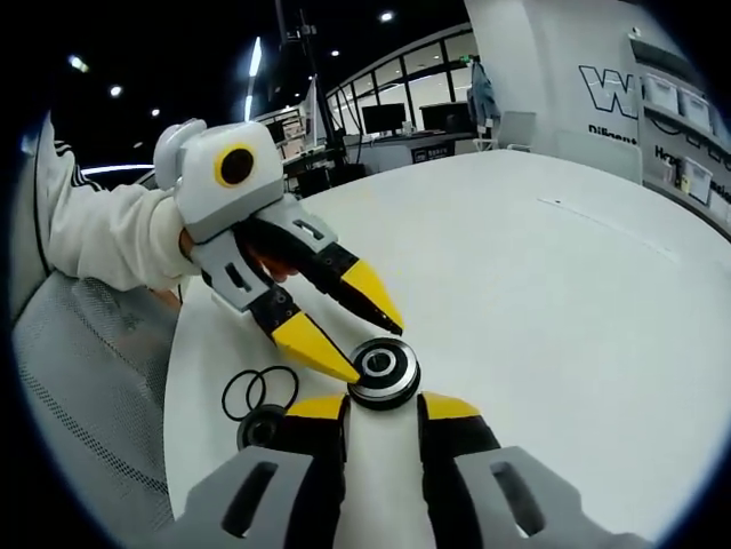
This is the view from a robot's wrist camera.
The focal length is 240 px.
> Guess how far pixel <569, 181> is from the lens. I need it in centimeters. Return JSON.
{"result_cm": 40.2}
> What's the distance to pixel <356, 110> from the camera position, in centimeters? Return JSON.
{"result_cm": 433.3}
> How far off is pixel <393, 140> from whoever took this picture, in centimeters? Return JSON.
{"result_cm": 197.2}
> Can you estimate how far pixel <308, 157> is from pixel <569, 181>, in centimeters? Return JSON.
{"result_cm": 71.7}
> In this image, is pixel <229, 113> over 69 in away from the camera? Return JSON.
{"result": true}
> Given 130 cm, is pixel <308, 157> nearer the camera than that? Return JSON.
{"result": true}
